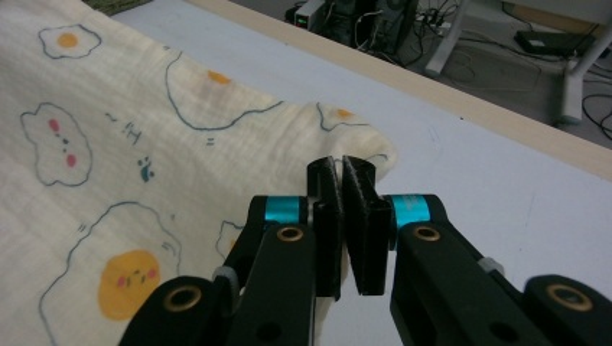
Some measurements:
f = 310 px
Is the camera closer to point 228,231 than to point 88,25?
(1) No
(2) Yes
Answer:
2
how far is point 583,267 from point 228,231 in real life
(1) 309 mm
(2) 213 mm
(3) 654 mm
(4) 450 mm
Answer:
2
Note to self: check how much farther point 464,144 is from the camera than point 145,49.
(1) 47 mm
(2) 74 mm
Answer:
2
